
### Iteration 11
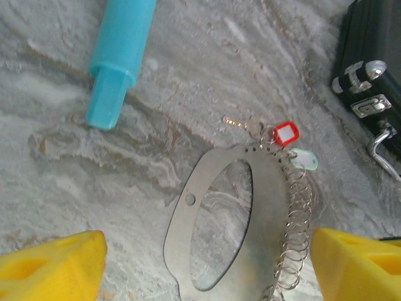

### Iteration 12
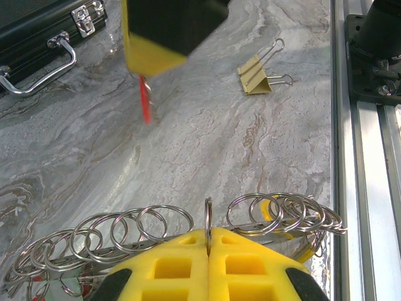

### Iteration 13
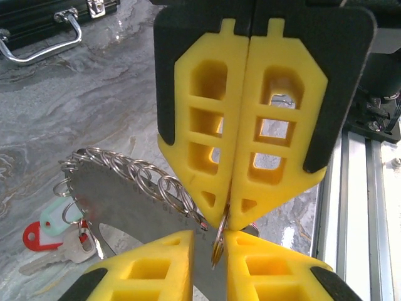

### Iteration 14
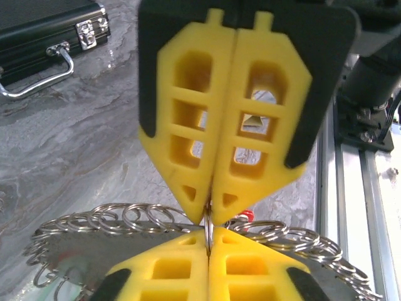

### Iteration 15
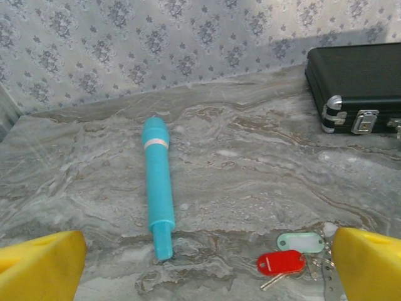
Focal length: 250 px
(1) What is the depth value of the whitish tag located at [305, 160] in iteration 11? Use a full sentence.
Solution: The whitish tag located at [305, 160] in iteration 11 lies at roughly 27.6 cm from the camera.
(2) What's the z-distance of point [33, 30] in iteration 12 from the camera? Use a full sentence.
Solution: The estimated depth of point [33, 30] in iteration 12 from the camera is 32.5 cm.
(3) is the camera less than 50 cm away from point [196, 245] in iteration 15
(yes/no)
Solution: yes
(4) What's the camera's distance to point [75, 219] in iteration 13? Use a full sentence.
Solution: The image puts point [75, 219] in iteration 13 at a depth of 19.2 cm.
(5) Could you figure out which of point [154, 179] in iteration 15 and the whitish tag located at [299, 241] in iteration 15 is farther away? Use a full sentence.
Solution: In terms of distance to the camera, between point [154, 179] in iteration 15 and the whitish tag located at [299, 241] in iteration 15 the larger belongs to point [154, 179] in iteration 15.
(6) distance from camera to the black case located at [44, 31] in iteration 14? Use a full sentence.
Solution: From where the picture was taken, the black case located at [44, 31] in iteration 14 is about 33.1 cm away.
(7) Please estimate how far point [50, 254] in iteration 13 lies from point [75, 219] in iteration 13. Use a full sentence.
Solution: distance from point [50, 254] in iteration 13 to point [75, 219] in iteration 13 is roughly 3.1 cm
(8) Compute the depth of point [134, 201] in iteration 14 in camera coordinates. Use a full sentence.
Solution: The camera's distance to point [134, 201] in iteration 14 comes out to 23.6 cm.
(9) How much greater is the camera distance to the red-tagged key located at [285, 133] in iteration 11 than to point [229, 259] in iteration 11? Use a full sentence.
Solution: Along the optical axis, the red-tagged key located at [285, 133] in iteration 11 is offset behind point [229, 259] in iteration 11 by 6.3 cm.
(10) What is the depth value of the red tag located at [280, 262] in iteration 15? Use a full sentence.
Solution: The camera's distance to the red tag located at [280, 262] in iteration 15 comes out to 25.7 cm.
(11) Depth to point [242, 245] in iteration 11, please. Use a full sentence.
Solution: The camera sees point [242, 245] in iteration 11 at a depth of 21.2 cm.
